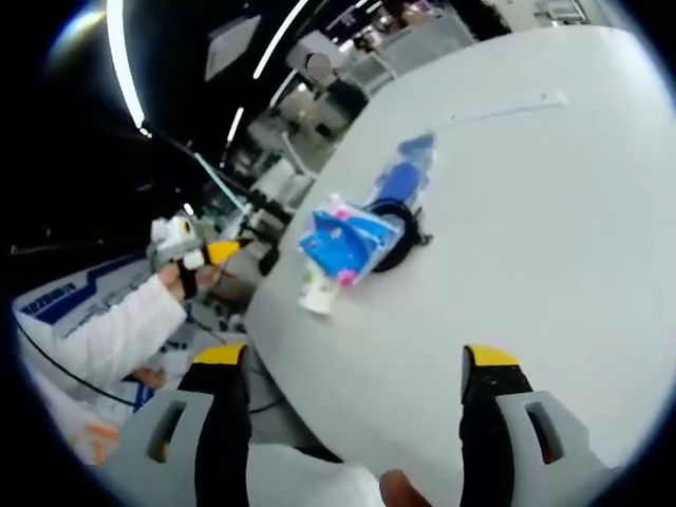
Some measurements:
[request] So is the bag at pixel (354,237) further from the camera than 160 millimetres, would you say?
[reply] Yes
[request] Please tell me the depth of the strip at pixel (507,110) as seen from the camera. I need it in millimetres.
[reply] Somewhere near 262 millimetres.
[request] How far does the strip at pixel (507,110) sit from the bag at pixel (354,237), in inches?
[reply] Around 13.8 inches.
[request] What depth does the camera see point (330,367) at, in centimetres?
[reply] Around 28.1 centimetres.
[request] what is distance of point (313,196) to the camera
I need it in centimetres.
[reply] I'd estimate 67.8 centimetres.
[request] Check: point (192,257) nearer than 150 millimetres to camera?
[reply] No
